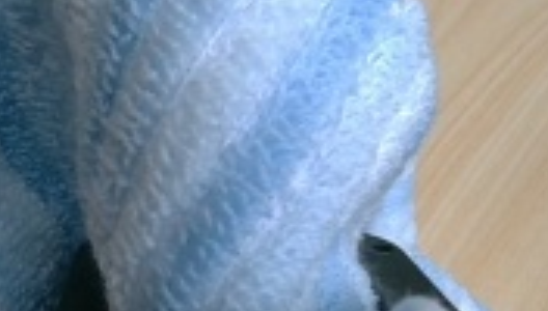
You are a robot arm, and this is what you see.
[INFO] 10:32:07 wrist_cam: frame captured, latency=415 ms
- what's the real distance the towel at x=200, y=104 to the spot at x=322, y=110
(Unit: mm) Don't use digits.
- fourteen millimetres
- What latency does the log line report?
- 415 ms
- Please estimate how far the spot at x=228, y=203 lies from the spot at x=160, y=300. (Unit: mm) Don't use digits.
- thirteen millimetres
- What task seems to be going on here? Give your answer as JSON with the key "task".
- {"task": "handling a soft cloth with a gripper"}
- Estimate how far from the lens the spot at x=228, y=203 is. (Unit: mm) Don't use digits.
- seventy-three millimetres
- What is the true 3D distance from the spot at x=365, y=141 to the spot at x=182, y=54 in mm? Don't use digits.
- twenty-three millimetres
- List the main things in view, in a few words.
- striped cloth, wooden surface, dark gripper fingers
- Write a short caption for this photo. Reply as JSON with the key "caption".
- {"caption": "Close-up of fluffy blue and white striped fabric over a light wooden surface"}
